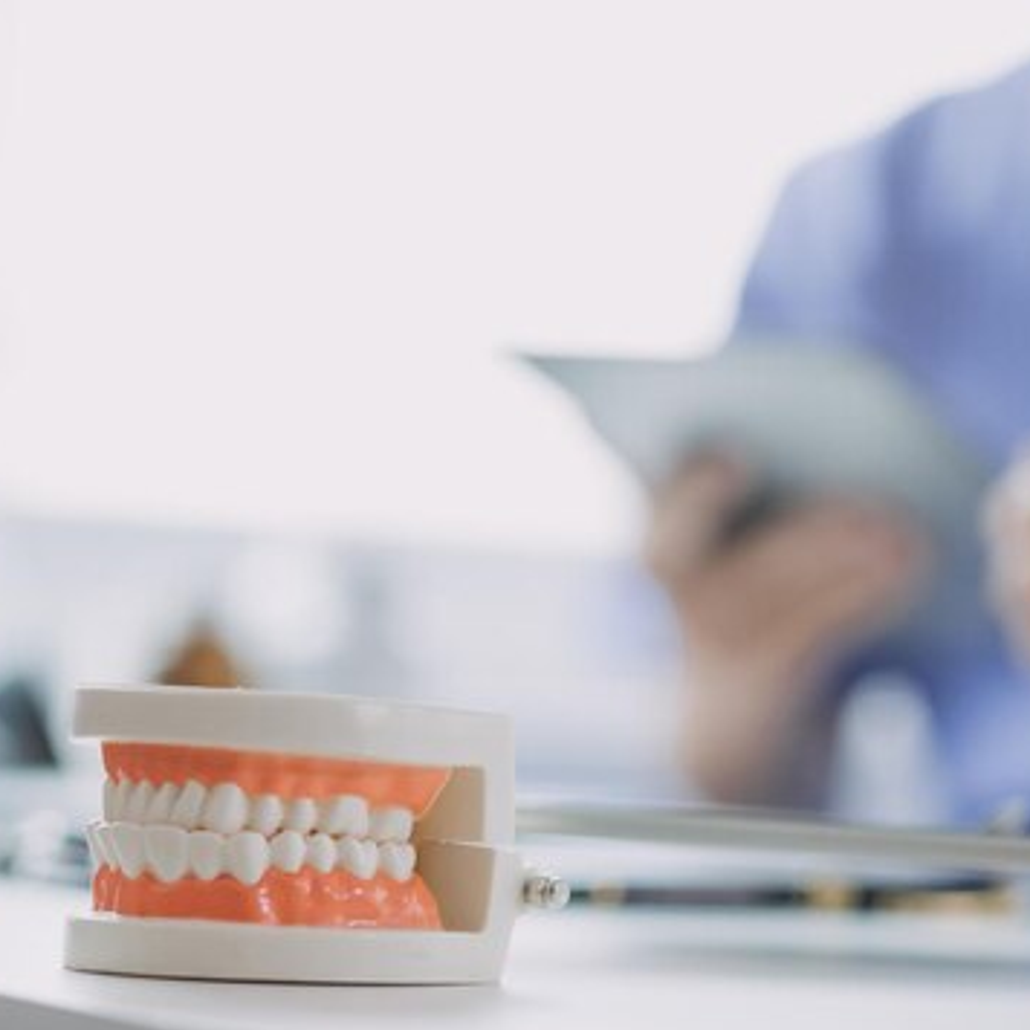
[INFO] Euclidean distance the tablet near (799,441) to the point at (519,311) (feet): 0.4
[INFO] depth reading for the tablet (feet): 4.7
[INFO] 3D dist the point at (354,745) to the point at (970,296) (feet): 2.1
[INFO] distance camera to the point at (412,125) (feet): 4.6
[INFO] camera-nearest of the point at (354,745) and the point at (970,296): point at (354,745)
[INFO] camera range to the point at (519,311) (feet): 4.6
